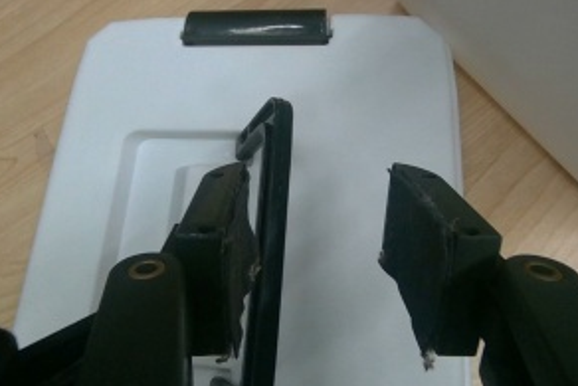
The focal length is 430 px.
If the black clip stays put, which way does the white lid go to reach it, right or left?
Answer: right
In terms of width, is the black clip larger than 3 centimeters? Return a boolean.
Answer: False
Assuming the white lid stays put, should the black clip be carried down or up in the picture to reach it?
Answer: down
